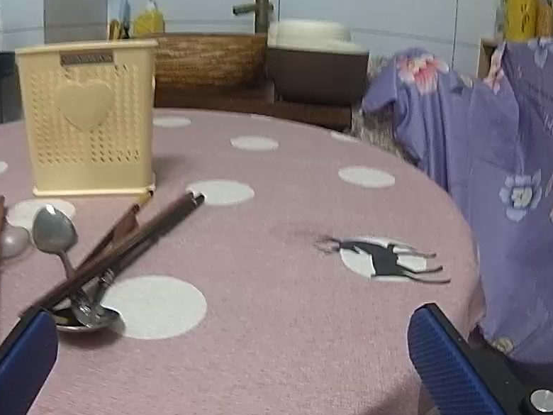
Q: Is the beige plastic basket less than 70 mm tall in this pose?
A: Nope
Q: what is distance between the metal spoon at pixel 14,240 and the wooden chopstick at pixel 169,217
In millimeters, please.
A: 138 mm
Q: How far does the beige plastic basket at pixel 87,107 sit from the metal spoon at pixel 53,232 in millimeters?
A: 136 mm
